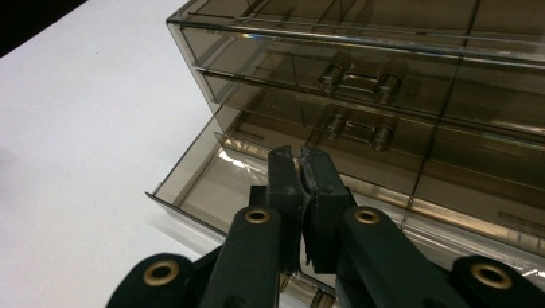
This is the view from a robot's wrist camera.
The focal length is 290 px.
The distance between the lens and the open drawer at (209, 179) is 0.224m.
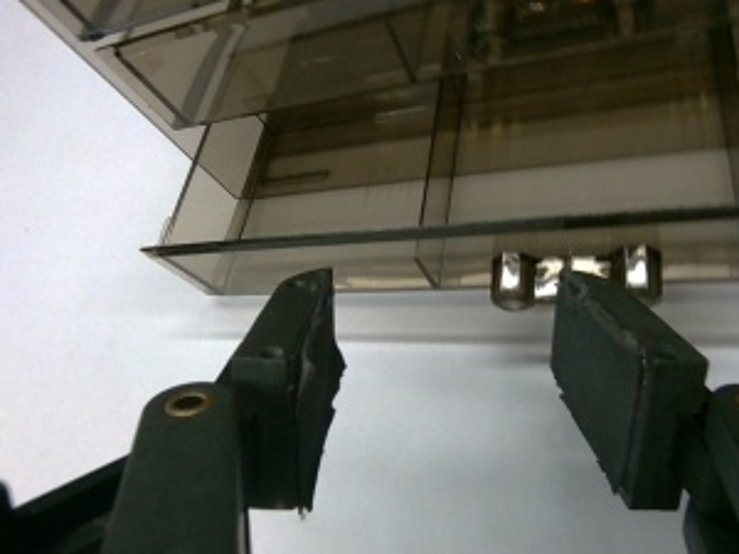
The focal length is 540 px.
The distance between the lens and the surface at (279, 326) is 0.077m.
